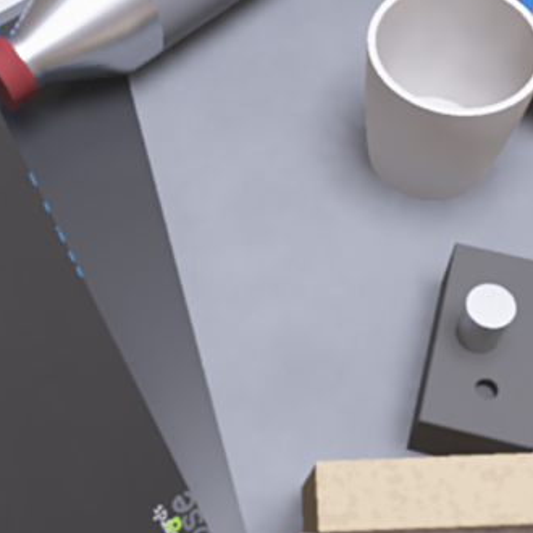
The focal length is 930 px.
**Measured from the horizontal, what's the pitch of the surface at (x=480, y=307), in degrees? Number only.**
0

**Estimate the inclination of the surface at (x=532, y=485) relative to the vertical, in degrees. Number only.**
78

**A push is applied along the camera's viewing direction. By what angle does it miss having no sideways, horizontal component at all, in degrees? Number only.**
30

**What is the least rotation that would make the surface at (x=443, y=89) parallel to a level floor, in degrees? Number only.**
81

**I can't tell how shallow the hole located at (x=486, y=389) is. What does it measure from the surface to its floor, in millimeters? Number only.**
7

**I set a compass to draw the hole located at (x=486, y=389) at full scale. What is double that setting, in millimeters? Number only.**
9

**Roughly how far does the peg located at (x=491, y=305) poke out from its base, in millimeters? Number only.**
23

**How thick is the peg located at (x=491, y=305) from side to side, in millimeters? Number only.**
17

